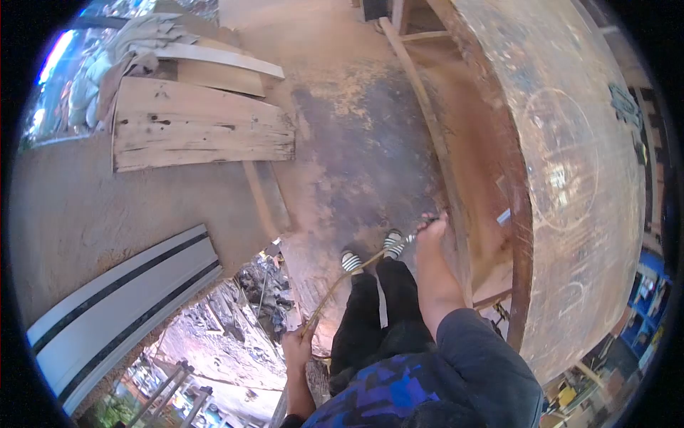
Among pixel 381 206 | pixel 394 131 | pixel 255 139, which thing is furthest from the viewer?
pixel 381 206

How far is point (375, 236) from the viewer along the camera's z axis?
1.295 m

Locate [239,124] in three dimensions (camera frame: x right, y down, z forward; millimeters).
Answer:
(-446, -424, 784)

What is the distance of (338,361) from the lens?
58.0cm

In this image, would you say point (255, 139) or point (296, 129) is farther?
point (296, 129)

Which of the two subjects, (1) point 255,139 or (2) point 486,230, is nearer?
(1) point 255,139

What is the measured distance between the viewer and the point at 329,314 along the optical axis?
1539mm

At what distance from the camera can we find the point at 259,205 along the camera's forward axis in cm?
108.5

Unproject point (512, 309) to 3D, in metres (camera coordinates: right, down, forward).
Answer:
(0.527, 0.267, 0.496)

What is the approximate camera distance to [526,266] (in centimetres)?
39.8

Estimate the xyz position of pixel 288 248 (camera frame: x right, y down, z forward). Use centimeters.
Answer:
(-37.1, 15.7, 141.7)

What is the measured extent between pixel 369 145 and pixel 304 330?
101.8cm

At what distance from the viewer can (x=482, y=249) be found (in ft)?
4.039

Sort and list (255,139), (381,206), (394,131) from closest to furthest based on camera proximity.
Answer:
1. (255,139)
2. (394,131)
3. (381,206)

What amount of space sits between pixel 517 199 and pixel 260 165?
121.3cm

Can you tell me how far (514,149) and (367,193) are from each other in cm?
94.2

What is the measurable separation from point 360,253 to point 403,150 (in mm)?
663

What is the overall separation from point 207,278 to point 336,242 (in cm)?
83.3

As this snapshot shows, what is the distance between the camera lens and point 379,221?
50.30 inches

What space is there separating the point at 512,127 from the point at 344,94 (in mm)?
1038

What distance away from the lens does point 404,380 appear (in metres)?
0.269

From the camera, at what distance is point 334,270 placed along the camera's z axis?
4.612ft
